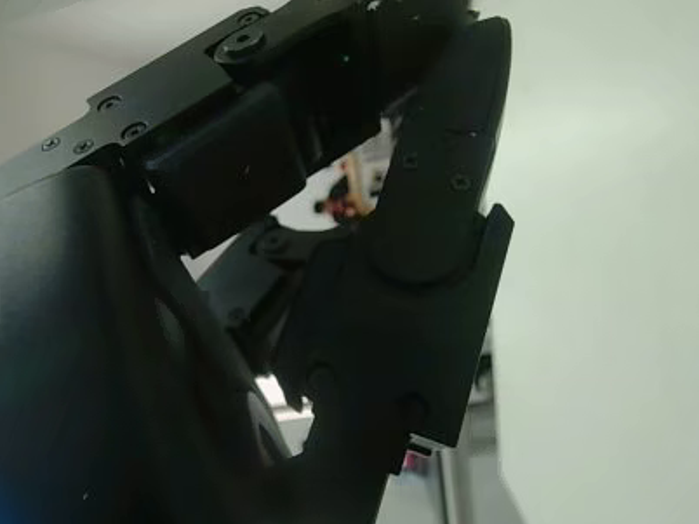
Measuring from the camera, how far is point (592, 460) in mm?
482

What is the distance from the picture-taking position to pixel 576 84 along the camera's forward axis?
39.4 centimetres

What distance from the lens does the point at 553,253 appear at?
0.49 m

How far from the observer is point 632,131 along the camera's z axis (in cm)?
33.1

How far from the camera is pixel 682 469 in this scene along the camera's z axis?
0.34 meters

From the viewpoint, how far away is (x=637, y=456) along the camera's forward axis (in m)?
0.39

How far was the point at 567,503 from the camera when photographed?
0.57 metres

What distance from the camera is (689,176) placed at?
0.28 meters

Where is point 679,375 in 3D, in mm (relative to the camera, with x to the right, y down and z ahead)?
(194, 68, 324)

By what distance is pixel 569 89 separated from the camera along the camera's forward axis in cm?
40.5
